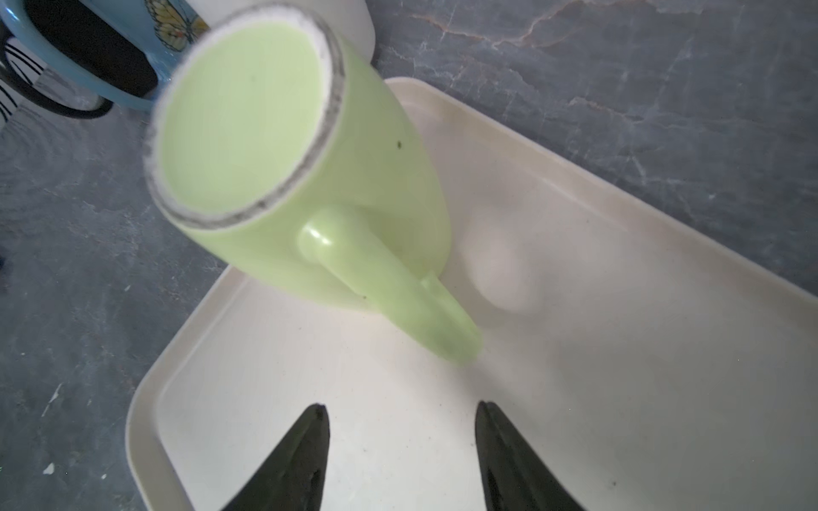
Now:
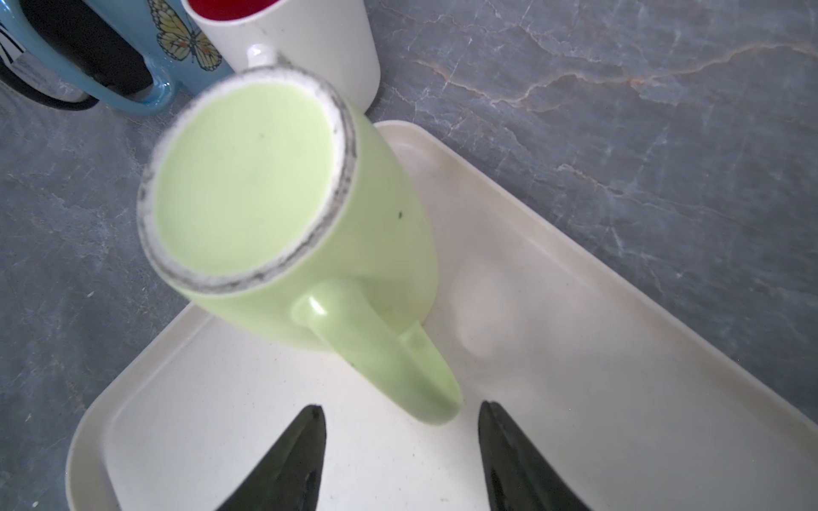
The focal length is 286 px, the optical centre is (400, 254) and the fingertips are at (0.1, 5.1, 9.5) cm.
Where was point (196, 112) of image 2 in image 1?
[189, 65]
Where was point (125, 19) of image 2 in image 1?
[122, 15]
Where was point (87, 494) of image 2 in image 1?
[146, 463]
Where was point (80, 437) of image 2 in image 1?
[134, 413]
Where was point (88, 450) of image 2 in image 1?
[143, 425]
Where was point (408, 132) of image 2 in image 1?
[409, 88]
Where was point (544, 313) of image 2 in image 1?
[566, 254]
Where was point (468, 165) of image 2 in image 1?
[472, 111]
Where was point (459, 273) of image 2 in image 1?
[473, 223]
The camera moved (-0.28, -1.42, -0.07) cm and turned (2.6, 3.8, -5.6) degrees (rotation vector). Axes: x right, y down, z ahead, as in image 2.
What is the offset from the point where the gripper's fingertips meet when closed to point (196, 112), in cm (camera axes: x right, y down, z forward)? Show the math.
Match in image 1: (189, 65)
Lens distortion: small
Corrected for the turn = (189, 65) rotated by (-2.6, -3.8, 5.6) degrees = (185, 54)
Parallax in y = 54 - 112 = -58 px
Pixels from centre = 54 - 254 = -200 px
Depth = (focal length × move down - pixels from centre × move ahead) / parallax = (286 × (-1.42) - (-200) × (-0.07)) / (-58) = (-406.12 - 14) / (-58) = -420.12 / (-58) = 7.2 cm
Right of the camera ≈ -5.2 cm
Down from the camera ≈ -3.4 cm
Offset = (right, down, depth) - fingertips = (-5.2, -3.4, 7.2) - (0.1, 5.1, 9.5) = (-5.3, -8.5, -2.3) cm
Would the fingertips close on that exact spot? no
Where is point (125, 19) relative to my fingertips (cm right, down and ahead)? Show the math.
Match in image 1: (122, 15)
Lens distortion: small
Corrected for the turn = (122, 15) rotated by (-2.6, -3.8, 5.6) degrees = (120, -6)
Parallax in y = -6 - 19 = -25 px
Pixels from centre = -6 - 254 = -260 px
Depth = (focal length × move down - pixels from centre × move ahead) / parallax = (286 × (-1.42) - (-260) × (-0.07)) / (-25) = (-406.12 - 18.2) / (-25) = -424.32 / (-25) = 17.0 cm
Right of the camera ≈ -16.4 cm
Down from the camera ≈ -13.1 cm
Offset = (right, down, depth) - fingertips = (-16.4, -13.1, 17.0) - (0.1, 5.1, 9.5) = (-16.5, -18.2, 7.5) cm
Would the fingertips close on that exact spot? no
